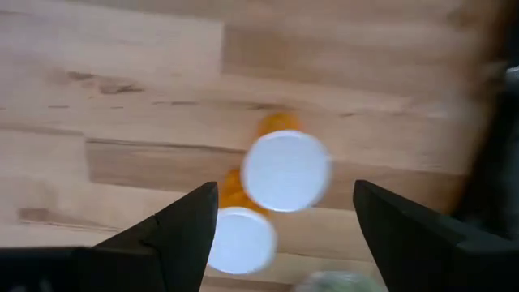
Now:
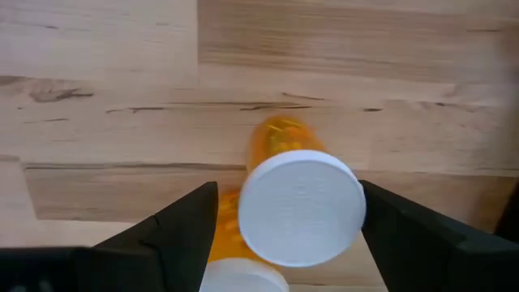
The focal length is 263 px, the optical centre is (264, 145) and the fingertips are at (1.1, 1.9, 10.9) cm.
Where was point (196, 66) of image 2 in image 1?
[219, 75]
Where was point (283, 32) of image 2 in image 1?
[288, 54]
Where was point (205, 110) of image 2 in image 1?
[224, 107]
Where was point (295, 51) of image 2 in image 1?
[294, 68]
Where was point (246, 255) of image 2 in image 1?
[244, 205]
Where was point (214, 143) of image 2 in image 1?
[228, 132]
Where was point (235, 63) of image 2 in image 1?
[248, 75]
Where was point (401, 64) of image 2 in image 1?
[370, 81]
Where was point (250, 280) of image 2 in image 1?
[245, 221]
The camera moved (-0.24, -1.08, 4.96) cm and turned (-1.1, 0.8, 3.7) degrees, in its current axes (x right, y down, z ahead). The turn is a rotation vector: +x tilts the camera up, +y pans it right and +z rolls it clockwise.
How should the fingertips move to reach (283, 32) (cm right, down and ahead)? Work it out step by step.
Match in image 1: (288, 54)
Lens distortion: small
Corrected for the turn = (288, 54) rotated by (1.1, -0.8, -3.7) degrees = (278, 47)
Shift in y = 47 - 32 = 15 px
Pixels from centre = 47 - 145 = -98 px
Depth = (focal length · move down - pixels from centre · move ahead) / shift = (263 · (-1.08) - (-98) · 4.96) / 15 = (-284.04 - (-486.08)) / 15 = 202.04 / 15 = 13.5 cm
Right of the camera = (x - centre x) · depth / focal length = (283 - 264) · 13.5 / 263 = 1.0 cm
Down from the camera = (y - centre y) · depth / focal length = (32 - 145) · 13.5 / 263 = -5.8 cm
From the fingertips = (right, down, depth) - fingertips = (1.0, -5.8, 13.5) - (1.1, 1.9, 10.9) = (-0.1, -7.7, 2.6) cm
Would the fingertips close on that exact spot? no
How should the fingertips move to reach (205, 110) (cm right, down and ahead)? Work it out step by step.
Match in image 1: (224, 107)
Lens distortion: small, but there's too little parallax to triangulate reliably
Depth by eye ≈ 14.3 cm
Right of the camera = (x - centre x) · depth / focal length = (205 - 264) · 14.3 / 263 = -3.2 cm
Down from the camera = (y - centre y) · depth / focal length = (110 - 145) · 14.3 / 263 = -1.9 cm
From the fingertips = (right, down, depth) - fingertips = (-3.2, -1.9, 14.3) - (1.1, 1.9, 10.9) = (-4.3, -3.8, 3.4) cm
Would the fingertips close on that exact spot? no
